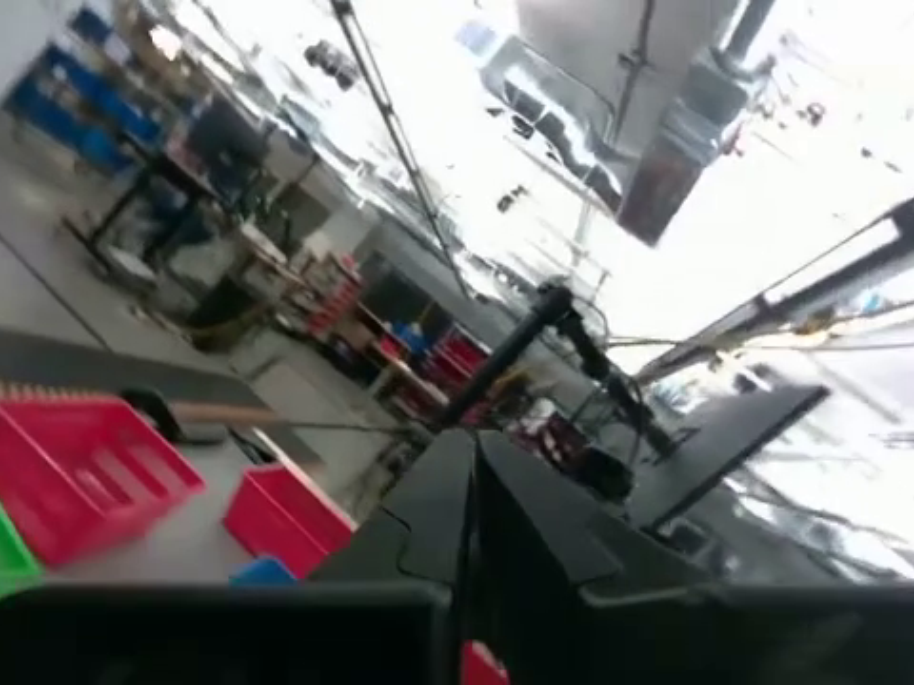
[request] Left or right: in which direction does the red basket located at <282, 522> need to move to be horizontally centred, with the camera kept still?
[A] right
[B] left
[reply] [A]
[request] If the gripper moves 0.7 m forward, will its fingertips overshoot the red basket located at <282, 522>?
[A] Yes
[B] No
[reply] [A]
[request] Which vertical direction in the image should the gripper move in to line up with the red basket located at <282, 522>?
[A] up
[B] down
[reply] [B]
